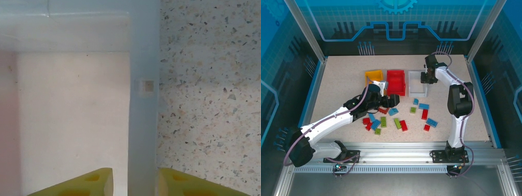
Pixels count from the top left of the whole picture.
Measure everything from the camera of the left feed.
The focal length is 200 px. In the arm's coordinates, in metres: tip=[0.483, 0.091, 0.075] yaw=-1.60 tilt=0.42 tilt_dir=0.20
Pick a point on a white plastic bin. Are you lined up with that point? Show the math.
White plastic bin: at (142, 106)
Spot straight below the gripper: (135, 177)
Offset right in the picture ≈ 0.004 m
Offset up in the picture ≈ 0.034 m
Picture right, in the arm's axes = (cos(yaw), sin(yaw)) = (cos(-1.60), sin(-1.60)) = (-0.029, -1.000)
Picture up, in the arm's axes = (-sin(yaw), cos(yaw)) = (1.000, -0.029)
Move = offset right × picture right + offset up × picture up = 0.004 × (-0.029, -1.000) + 0.034 × (1.000, -0.029) = (0.034, -0.005) m
New position = tip + move = (0.483, 0.091) + (0.034, -0.005) = (0.517, 0.086) m
Distance to move = √(0.034² + (-0.005)²) = 0.034 m
Lined up (within 0.02 m)? 0.034 ≥ 0.02, so no
